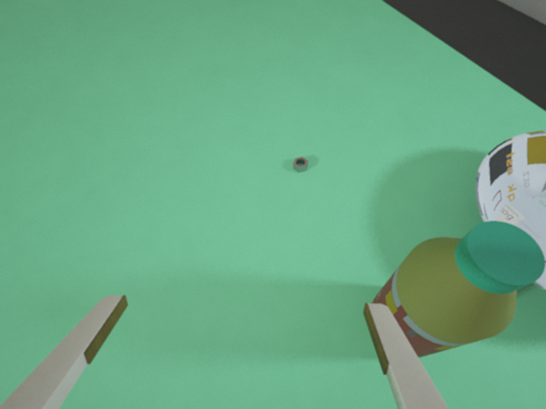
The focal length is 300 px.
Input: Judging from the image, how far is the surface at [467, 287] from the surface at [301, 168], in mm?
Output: 228mm.
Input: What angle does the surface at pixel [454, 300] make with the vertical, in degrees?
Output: 28 degrees.
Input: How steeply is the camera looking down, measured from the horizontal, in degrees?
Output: 58 degrees.
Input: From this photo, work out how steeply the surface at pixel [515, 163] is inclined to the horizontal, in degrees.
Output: 54 degrees.
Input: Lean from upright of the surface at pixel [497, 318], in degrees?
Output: 28 degrees.
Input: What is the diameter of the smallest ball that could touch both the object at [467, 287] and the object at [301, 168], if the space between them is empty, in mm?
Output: 154mm.
